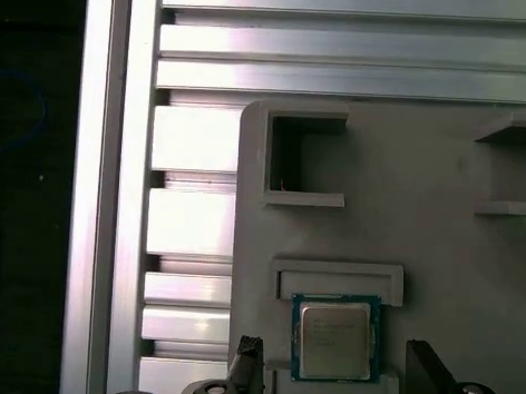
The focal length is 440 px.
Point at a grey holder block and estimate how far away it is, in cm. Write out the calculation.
Position in the image: (295, 275)
Opposite edges: (274, 279), (402, 285)
Size in the image = sqrt((402 - 274)^2 + (285 - 279)^2) = 128 px
Real size ≈ 5.5 cm
Distance = focal length * real size / size in the image = 440 * 5.5 / 128 = 18.9 cm
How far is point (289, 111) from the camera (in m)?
0.169
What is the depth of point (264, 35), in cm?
21.4
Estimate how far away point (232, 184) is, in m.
0.212
